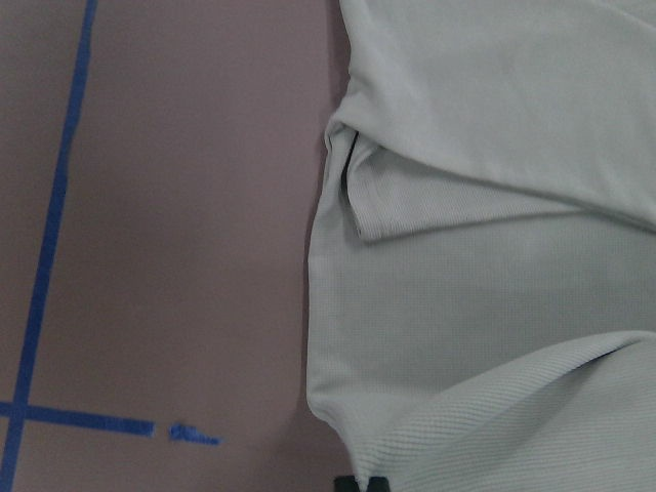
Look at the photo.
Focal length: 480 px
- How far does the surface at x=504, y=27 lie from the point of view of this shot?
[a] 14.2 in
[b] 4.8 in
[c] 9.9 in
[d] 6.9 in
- a
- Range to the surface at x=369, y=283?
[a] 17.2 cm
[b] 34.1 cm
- b
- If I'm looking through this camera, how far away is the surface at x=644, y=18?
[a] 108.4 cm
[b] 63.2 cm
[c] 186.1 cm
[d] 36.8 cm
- d
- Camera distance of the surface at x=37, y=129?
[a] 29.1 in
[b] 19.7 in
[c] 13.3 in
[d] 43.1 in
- c
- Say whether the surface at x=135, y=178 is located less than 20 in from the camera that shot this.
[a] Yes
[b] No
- a
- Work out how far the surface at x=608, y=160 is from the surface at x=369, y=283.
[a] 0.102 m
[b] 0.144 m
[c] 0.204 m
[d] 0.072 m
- c
